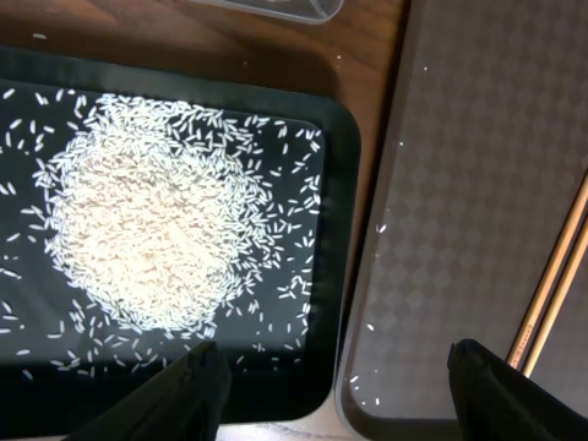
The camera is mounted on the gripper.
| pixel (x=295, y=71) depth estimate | 0.244 m |
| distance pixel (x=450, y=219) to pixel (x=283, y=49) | 0.159 m |
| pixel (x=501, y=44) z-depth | 0.261 m |
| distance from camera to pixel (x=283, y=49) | 0.241 m |
